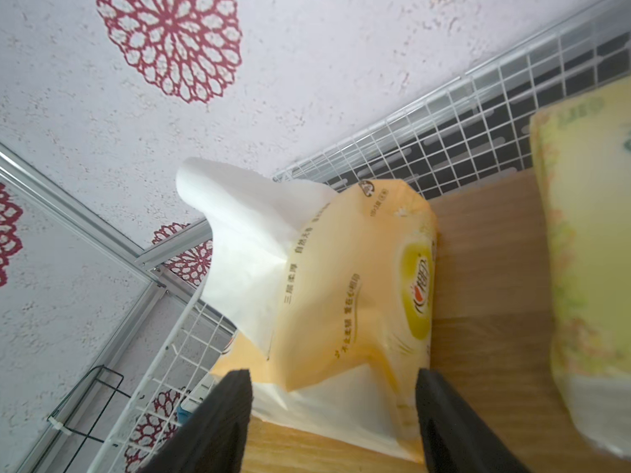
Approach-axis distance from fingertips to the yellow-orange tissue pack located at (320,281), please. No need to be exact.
Approx. 4 centimeters

